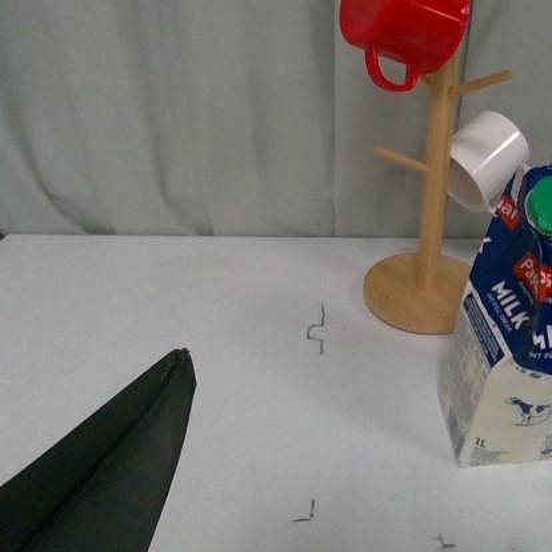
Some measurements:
Operator: The milk seen at (x=515, y=330): nearer than 0.11 m to the end effector's fingertips? Format: JSON
Robot: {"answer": false}
